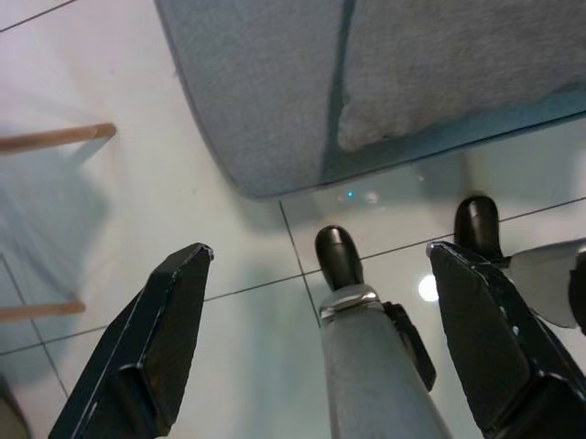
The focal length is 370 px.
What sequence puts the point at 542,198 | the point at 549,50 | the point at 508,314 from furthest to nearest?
the point at 542,198, the point at 549,50, the point at 508,314

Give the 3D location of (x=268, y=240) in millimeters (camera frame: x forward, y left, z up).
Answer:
(664, 46, -38)

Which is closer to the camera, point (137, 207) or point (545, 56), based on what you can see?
point (545, 56)

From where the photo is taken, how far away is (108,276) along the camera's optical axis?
2.313ft

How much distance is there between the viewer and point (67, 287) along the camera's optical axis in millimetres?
720

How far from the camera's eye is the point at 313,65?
23.4 cm

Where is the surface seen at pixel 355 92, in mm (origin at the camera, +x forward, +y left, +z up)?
(191, -31, 65)

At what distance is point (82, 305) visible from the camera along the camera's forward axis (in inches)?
28.43

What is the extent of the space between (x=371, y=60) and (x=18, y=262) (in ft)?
2.63

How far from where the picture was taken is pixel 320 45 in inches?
9.06

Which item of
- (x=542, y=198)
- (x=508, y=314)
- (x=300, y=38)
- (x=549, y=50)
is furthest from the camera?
(x=542, y=198)

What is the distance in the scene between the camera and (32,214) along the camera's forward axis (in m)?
0.69

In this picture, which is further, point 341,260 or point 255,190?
point 341,260

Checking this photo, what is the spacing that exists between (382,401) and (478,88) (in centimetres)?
16.7

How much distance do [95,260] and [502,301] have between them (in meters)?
0.75

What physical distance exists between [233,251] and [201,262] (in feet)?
1.89

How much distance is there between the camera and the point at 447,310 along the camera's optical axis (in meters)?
0.10

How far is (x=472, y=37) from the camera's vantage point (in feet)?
0.55

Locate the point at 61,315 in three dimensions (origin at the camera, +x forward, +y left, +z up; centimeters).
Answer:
(73.7, 46.3, -19.2)

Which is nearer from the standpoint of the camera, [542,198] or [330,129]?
[330,129]

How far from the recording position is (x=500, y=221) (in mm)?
630

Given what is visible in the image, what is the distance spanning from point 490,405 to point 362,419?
0.12 metres
